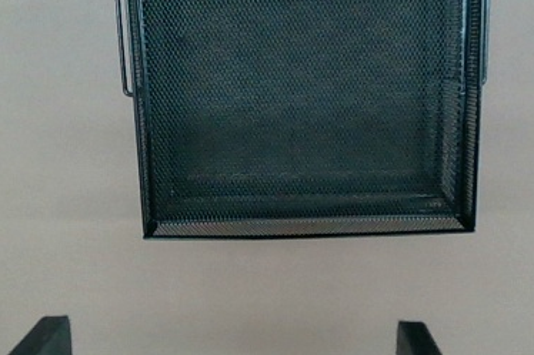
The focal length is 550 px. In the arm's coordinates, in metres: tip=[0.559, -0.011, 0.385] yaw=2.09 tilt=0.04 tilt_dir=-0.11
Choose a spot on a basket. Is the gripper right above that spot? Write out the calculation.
Basket: at (276, 113)
Spot straight below the gripper: (268, 133)
Gap right in the image ≈ 0.007 m
Gap up in the image ≈ 0.020 m
Image right, in the arm's axes = (cos(yaw), sin(yaw)) = (cos(2.09), sin(2.09)) = (-0.496, 0.868)
Image up, in the arm's axes = (-sin(yaw), cos(yaw)) = (-0.868, -0.496)
Move = gap right × image right + gap up × image up = 0.007 × (-0.496, 0.868) + 0.020 × (-0.868, -0.496) = (-0.021, -0.004) m
Target = tip + move = (0.559, -0.011) + (-0.021, -0.004) = (0.538, -0.015) m
Distance to move = √((-0.021)² + (-0.004)²) = 0.021 m
Lined up (within 0.02 m)? 0.021 ≥ 0.02, so no
